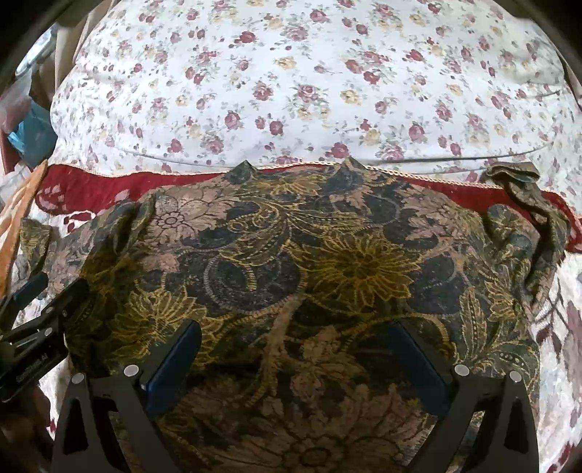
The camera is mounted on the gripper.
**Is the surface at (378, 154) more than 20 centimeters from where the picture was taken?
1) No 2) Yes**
2

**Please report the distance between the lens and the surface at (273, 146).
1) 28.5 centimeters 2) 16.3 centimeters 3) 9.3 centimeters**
1

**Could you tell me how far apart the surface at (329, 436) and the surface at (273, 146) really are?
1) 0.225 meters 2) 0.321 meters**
2

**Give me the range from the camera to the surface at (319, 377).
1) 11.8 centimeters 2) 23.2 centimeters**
1

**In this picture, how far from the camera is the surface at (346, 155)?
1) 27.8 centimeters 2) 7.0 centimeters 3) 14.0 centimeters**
1

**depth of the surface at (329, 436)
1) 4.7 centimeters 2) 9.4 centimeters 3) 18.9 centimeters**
2

